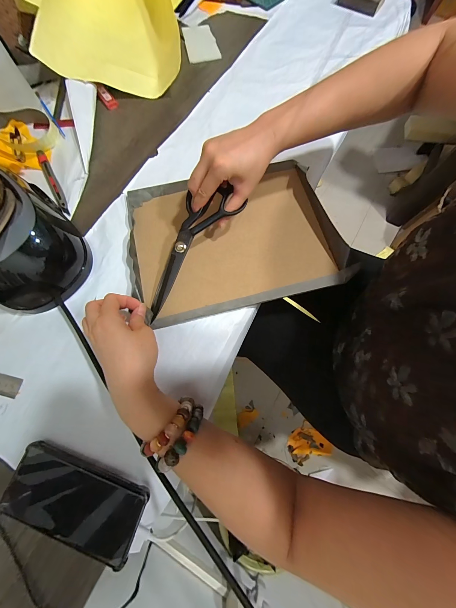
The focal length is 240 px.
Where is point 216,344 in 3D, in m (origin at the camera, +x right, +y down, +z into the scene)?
(-0.018, 0.059, 0.356)

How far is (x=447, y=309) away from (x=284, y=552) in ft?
0.862

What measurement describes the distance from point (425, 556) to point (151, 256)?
426 mm

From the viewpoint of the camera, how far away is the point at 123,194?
1.383ft

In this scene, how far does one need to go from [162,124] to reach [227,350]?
474 millimetres

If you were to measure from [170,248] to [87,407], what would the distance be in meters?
0.261

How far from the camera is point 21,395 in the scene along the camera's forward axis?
1.069 ft

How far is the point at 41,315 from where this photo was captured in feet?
1.164

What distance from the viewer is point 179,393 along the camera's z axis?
333 millimetres

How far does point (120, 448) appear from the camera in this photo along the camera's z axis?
31.3 centimetres

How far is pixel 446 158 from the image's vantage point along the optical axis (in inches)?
39.52

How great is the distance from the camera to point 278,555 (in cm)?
22.6

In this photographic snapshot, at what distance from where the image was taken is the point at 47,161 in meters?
0.431

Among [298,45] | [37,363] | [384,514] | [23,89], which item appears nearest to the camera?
[384,514]

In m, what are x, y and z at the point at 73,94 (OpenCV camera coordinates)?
(-0.299, -0.403, 0.447)

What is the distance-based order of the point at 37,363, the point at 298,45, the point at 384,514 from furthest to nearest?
the point at 298,45 > the point at 37,363 > the point at 384,514

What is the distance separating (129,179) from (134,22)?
0.416 meters

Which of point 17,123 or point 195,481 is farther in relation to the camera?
point 17,123

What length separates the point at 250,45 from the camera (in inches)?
21.03

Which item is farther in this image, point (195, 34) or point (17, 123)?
point (195, 34)

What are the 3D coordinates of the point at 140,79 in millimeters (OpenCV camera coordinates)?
(-188, -478, 499)

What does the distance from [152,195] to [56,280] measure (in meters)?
0.208

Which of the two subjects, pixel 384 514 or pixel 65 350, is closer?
pixel 384 514
